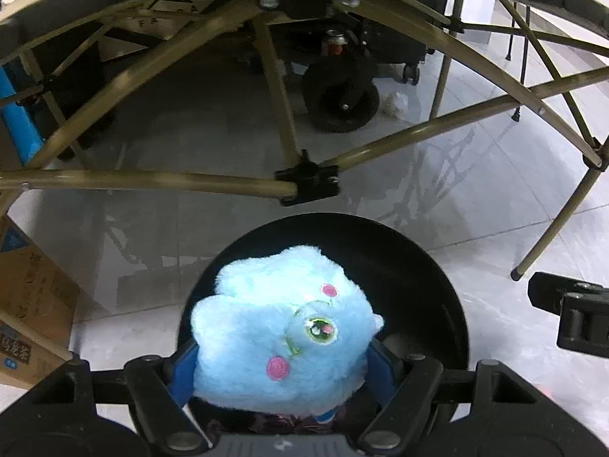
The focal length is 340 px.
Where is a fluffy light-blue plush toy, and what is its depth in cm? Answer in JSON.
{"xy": [282, 340], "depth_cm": 12.6}
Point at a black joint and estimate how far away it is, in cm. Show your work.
Pixel: (308, 178)
Edge pixels: (282, 181), (338, 168)
Span in the image = √((338 − 282)² + (181 − 168)²) = 57 px
Physical span ≈ 4.3 cm
Depth = focal length × physical span ÷ span in the image = 340 × 4.3 ÷ 57 = 25.6 cm
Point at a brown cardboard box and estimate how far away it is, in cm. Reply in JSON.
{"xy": [37, 295], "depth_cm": 43.8}
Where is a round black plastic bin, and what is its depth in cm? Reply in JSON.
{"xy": [432, 281], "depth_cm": 26.1}
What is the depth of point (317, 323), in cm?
13.2
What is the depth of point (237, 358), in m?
0.123
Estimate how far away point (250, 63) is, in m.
0.919
